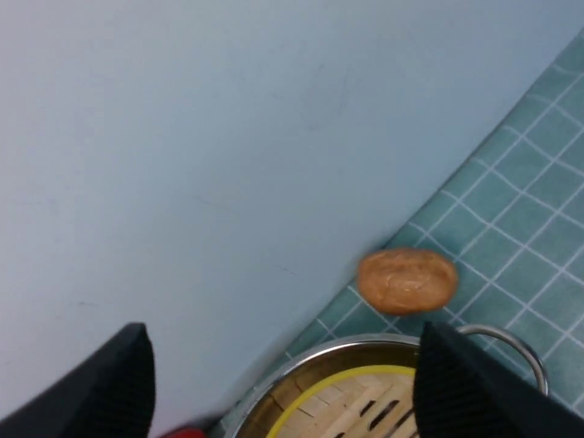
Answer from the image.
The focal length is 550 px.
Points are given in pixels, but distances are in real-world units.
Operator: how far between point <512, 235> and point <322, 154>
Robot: I'd say 21.9cm.
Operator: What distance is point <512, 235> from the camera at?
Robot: That's 49.5cm.
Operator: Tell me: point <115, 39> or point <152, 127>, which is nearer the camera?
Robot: Point <115, 39> sits closer.
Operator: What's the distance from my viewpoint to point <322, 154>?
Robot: About 37.5cm.
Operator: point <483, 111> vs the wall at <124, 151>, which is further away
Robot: It's point <483, 111>.
